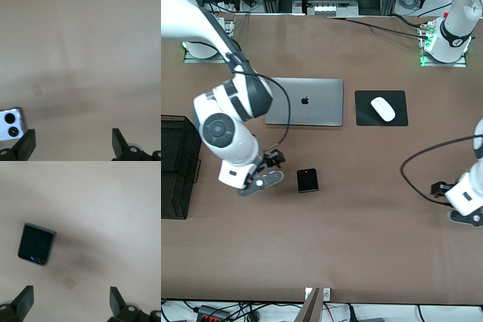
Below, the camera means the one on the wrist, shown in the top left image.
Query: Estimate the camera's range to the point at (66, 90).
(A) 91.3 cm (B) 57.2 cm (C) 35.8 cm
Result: (C) 35.8 cm
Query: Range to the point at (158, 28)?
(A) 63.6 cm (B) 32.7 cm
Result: (B) 32.7 cm
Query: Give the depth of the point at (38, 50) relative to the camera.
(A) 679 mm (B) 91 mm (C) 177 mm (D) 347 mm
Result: (D) 347 mm
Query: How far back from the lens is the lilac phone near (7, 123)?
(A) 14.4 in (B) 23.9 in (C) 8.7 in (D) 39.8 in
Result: (A) 14.4 in
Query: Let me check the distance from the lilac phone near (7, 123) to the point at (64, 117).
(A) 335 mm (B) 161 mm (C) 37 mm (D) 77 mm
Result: (B) 161 mm
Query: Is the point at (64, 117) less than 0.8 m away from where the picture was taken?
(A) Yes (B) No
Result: (A) Yes
